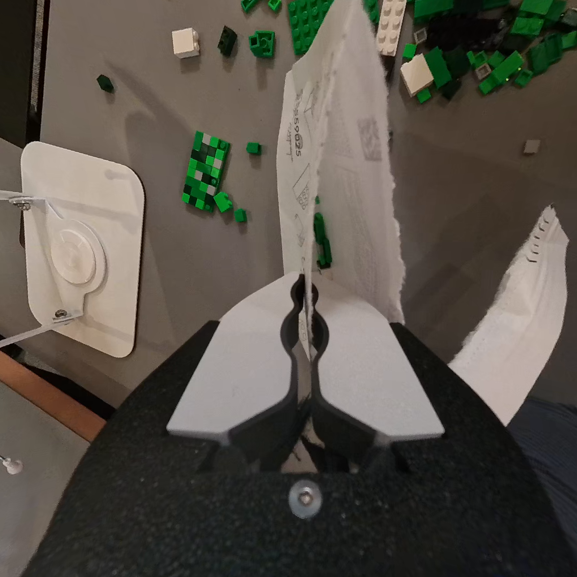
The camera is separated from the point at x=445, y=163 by 8.6 inches.
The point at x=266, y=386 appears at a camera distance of 2.9 inches.
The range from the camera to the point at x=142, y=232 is 12.7 inches.
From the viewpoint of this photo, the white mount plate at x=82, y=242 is 13.3 inches away.
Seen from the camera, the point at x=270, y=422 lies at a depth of 2.7 inches.
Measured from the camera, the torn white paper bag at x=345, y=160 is 4.0 inches away.
